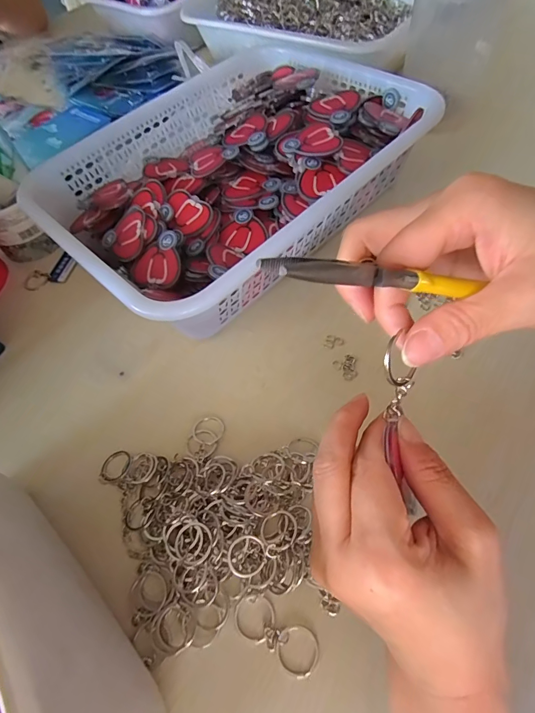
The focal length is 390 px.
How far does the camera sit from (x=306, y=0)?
1.866 ft

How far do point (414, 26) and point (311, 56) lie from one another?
126 mm

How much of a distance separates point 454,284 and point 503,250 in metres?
0.021

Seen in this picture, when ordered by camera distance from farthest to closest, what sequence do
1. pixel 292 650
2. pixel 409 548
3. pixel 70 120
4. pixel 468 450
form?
pixel 70 120, pixel 468 450, pixel 292 650, pixel 409 548

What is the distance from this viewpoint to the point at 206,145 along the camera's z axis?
1.425 ft

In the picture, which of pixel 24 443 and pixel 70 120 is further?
pixel 70 120

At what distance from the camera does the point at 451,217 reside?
149 millimetres

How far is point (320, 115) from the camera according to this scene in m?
0.398

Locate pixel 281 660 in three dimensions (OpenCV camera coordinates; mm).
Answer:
(8, 176, 227)

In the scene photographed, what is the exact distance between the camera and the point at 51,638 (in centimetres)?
14.9

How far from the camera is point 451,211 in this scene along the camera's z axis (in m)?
0.149

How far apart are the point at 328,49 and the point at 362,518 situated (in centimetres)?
51.5

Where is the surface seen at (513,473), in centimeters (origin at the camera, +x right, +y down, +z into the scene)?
(17.1, 8.1, 27.4)

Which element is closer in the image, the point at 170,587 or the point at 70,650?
the point at 70,650

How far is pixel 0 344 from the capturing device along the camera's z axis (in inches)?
14.63

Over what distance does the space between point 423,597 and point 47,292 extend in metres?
0.418

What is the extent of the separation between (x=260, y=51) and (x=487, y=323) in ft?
1.575

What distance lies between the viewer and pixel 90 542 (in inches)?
10.49

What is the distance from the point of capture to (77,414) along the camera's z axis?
12.80 inches

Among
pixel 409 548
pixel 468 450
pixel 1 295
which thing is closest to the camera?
pixel 409 548

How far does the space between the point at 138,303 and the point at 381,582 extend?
224mm

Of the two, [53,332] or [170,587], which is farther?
[53,332]

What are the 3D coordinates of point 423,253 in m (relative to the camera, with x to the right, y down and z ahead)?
(0.061, -0.040, 0.155)
